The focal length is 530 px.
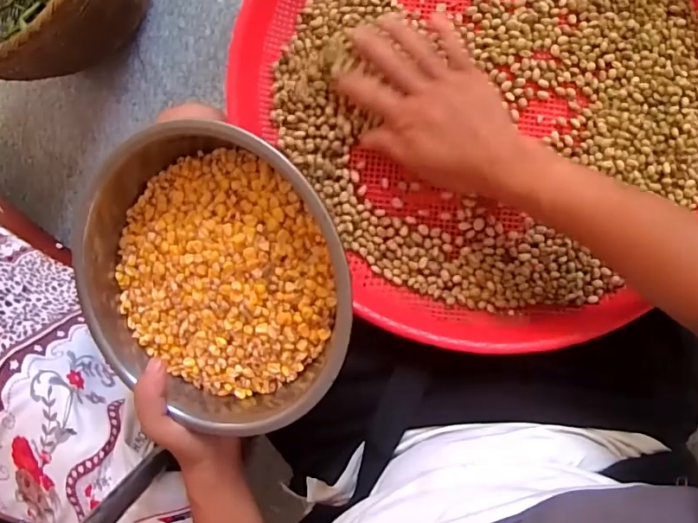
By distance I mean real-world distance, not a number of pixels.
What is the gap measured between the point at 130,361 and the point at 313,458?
18.7 cm

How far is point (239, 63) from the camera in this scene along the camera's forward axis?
440mm

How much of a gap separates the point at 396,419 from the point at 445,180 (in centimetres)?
20.9

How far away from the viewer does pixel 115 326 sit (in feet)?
1.41

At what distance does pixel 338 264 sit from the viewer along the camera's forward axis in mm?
338

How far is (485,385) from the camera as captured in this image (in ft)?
1.42

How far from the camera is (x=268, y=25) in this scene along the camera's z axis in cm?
46.3

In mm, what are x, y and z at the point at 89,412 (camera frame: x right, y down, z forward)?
(-280, 156, 495)

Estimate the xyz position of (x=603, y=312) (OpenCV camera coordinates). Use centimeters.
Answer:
(22.0, 4.7, 42.6)

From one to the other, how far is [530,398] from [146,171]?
14.65 inches

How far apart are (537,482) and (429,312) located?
18.9 centimetres

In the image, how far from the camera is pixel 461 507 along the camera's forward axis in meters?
0.32

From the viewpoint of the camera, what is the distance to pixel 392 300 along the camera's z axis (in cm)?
47.1

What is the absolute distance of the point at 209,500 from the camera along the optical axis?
0.42 meters

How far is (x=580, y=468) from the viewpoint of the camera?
1.216 ft

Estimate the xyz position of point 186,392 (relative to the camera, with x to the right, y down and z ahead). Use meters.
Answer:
(-0.142, 0.110, 0.430)
